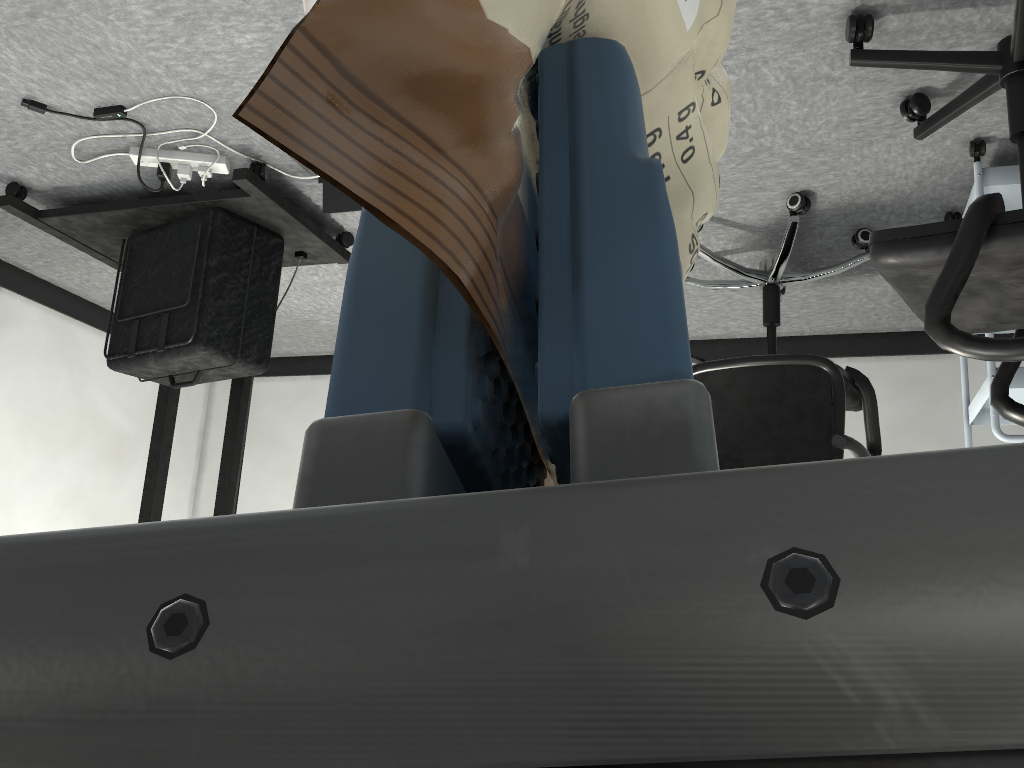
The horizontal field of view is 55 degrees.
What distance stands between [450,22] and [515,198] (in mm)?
24

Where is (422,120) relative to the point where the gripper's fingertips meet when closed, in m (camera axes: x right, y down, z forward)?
(-0.011, 0.008, -0.053)

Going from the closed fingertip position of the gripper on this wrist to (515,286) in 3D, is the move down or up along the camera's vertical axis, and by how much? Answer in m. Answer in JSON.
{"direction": "down", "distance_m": 0.019}

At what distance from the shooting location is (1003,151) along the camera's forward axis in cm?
239.1

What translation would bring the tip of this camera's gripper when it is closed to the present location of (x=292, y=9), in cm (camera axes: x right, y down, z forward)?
(-45.6, -74.2, 187.7)

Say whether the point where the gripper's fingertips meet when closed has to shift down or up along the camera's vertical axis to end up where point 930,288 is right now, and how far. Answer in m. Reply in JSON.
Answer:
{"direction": "up", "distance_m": 0.152}

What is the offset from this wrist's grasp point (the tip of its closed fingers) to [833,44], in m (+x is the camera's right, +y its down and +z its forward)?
(0.660, -0.673, 1.885)

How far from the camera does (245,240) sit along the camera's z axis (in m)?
2.781

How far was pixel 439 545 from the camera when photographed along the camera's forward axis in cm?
6.9

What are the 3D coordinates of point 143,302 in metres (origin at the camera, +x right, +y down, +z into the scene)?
(-1.064, -0.235, 2.815)

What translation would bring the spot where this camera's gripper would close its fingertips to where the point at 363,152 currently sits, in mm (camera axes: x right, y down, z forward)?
(-15, 11, -56)

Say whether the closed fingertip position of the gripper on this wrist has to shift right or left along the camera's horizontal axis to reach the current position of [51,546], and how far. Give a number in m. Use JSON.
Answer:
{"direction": "left", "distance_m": 0.040}

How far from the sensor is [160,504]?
3.036 m

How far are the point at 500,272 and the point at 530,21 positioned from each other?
0.070 feet

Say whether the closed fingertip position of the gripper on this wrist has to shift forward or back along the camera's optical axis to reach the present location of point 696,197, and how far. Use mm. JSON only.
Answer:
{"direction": "forward", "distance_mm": 21}

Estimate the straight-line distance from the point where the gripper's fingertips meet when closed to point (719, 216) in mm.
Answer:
2818

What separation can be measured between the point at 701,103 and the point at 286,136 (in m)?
0.101

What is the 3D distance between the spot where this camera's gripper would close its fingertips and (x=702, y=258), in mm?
3111

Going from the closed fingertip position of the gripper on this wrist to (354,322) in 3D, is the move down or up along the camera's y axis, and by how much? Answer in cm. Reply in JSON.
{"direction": "down", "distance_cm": 2.2}

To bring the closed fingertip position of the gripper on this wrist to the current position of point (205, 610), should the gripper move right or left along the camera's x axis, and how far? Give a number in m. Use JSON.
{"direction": "left", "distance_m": 0.026}
